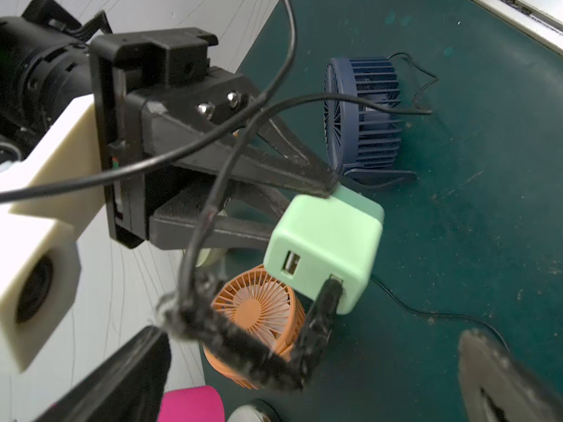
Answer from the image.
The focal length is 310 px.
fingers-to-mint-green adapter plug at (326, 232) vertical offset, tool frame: Up 1.6 cm
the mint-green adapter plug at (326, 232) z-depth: 11.8 cm
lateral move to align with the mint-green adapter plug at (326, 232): Right 0.4 cm
